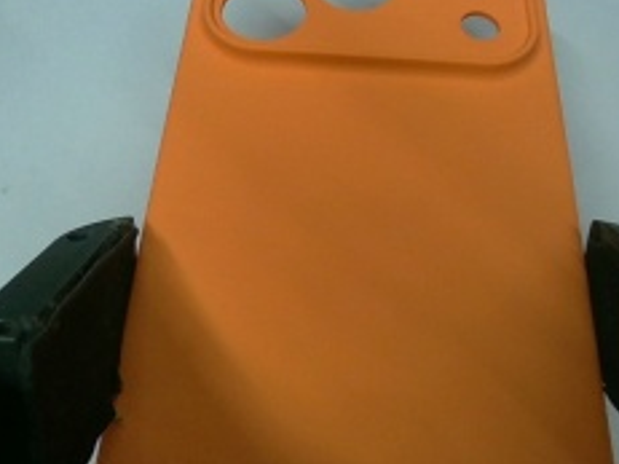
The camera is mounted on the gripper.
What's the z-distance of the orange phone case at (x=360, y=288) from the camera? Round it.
approximately 3 inches
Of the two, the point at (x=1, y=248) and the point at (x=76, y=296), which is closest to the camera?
the point at (x=76, y=296)
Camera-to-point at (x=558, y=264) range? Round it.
approximately 3 inches
